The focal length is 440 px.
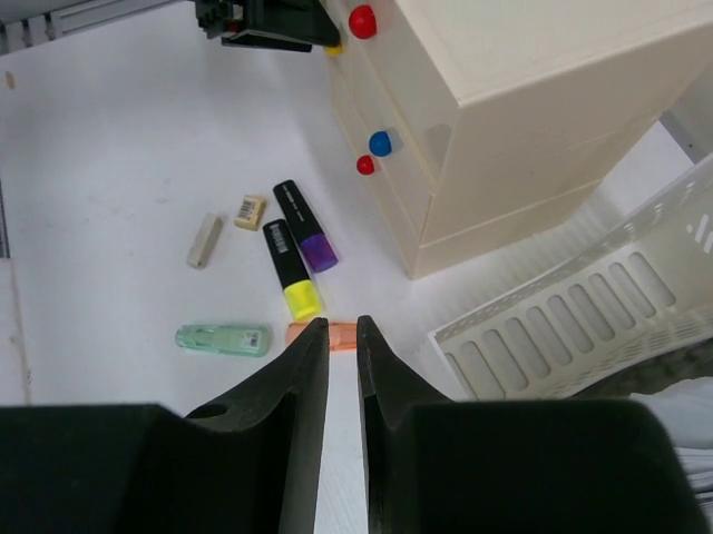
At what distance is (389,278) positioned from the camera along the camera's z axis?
424 mm

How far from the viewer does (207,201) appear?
45.8 cm

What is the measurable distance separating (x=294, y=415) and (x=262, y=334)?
33.1 centimetres

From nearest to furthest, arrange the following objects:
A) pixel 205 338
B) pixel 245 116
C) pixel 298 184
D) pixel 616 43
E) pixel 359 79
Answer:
pixel 616 43 < pixel 359 79 < pixel 205 338 < pixel 298 184 < pixel 245 116

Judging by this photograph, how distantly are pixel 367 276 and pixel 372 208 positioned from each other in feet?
0.242

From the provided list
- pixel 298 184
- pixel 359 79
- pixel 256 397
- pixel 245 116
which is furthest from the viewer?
pixel 245 116

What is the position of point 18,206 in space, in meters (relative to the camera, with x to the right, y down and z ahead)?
(-0.362, -0.068, 0.462)

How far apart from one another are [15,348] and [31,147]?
233 millimetres

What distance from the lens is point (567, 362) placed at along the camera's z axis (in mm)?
389

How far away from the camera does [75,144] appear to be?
489 mm

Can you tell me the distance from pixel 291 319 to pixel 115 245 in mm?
200

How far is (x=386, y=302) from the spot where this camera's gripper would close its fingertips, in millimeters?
269

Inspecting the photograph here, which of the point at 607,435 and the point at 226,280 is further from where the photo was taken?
the point at 226,280

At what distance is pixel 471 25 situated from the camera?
0.216 metres

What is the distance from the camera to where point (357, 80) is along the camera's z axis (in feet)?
1.154

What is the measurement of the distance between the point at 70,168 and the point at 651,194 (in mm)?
620

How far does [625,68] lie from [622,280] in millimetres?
251

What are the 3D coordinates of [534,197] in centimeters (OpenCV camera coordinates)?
(13.5, -5.6, 33.7)

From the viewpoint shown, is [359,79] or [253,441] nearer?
[253,441]

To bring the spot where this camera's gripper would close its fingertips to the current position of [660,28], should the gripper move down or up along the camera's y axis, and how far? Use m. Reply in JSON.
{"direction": "up", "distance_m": 0.136}

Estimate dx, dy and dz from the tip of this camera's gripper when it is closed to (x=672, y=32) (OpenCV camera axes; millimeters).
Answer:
(156, -133, 60)

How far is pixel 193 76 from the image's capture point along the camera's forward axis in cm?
51.9

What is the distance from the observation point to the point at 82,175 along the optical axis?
474 mm

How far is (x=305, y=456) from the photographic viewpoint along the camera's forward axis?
9.1 cm

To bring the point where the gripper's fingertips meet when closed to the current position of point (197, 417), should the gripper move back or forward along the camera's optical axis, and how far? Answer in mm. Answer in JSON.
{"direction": "back", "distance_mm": 77}

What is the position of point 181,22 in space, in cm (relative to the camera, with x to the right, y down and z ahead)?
(-22.5, -31.3, 55.1)
